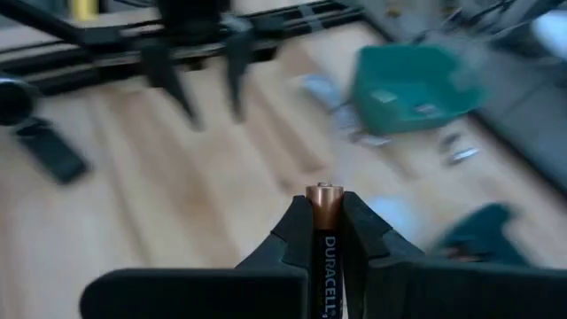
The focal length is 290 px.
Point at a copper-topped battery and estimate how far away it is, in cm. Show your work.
Pixel: (323, 194)
Edges: (322, 229), (325, 183)
Apparent span = sqrt((325 - 322)**2 + (229 - 183)**2) = 46 px
Physical span ~ 1.5 cm
Distance from the camera = focal length * physical span / apparent span = 290 * 1.5 / 46 = 9.5 cm
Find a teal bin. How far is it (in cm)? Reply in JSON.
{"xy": [416, 89], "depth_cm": 56.8}
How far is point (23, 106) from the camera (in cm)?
34.1
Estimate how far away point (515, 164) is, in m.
0.50
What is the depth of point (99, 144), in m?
0.39
